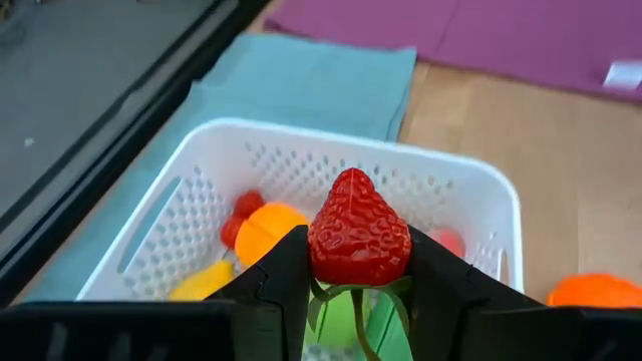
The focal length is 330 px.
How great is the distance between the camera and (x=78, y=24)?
2.229m

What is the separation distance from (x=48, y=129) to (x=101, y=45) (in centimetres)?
72.1

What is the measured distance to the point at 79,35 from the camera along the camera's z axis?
7.036ft

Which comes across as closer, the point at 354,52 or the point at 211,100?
the point at 211,100

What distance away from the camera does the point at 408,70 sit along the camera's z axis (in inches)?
13.56

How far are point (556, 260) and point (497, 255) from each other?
0.317ft

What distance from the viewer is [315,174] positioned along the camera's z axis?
225 millimetres

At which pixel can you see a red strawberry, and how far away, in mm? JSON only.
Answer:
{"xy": [358, 230], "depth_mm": 85}

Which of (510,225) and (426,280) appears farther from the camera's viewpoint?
(510,225)

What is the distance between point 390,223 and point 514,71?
0.329 meters

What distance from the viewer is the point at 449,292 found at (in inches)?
2.53

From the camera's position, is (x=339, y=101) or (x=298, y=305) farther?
(x=339, y=101)

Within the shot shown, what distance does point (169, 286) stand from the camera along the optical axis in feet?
0.653

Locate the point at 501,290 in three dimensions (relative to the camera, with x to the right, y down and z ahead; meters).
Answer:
(0.035, 0.021, 0.063)

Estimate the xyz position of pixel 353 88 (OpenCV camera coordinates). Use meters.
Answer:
(0.031, -0.100, 0.340)

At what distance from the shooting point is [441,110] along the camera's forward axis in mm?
315

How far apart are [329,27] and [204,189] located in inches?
11.16

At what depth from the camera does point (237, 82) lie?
36.3cm
